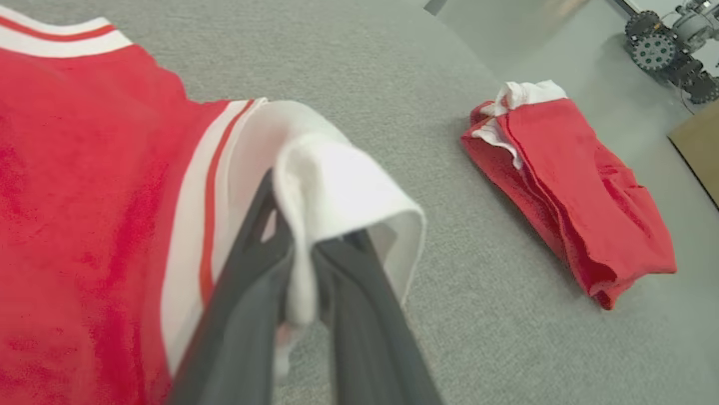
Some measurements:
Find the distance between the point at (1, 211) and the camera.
15.3 cm.
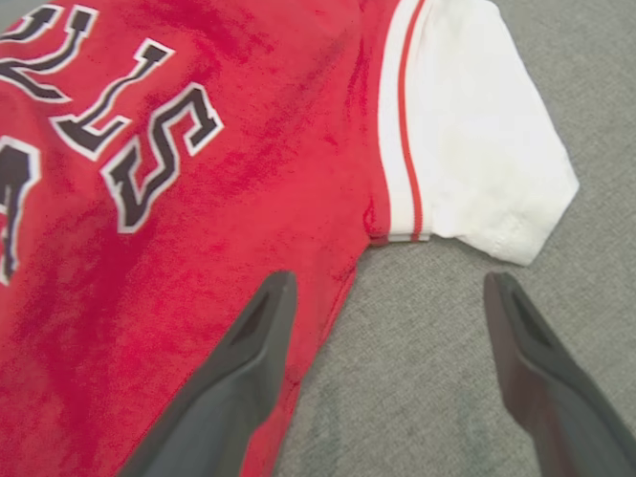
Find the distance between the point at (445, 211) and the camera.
18.7 cm.
